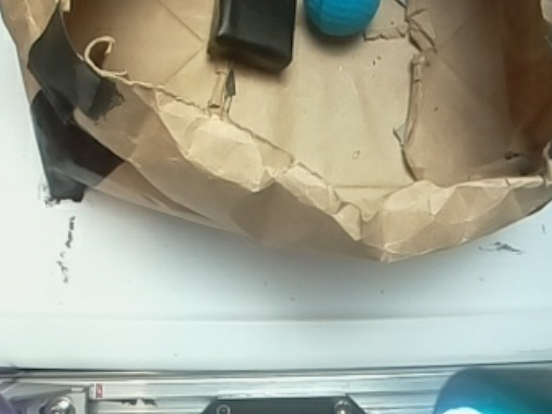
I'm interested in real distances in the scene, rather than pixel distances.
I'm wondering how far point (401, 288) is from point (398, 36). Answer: 12.3 cm
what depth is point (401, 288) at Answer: 26.0 cm
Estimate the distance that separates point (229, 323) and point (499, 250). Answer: 13.5 cm
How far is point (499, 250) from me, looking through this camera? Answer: 26.9 cm
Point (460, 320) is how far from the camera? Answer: 26.2 cm
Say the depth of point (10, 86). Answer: 25.0 cm
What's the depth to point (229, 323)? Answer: 24.8 cm
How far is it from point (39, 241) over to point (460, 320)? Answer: 20.4 cm
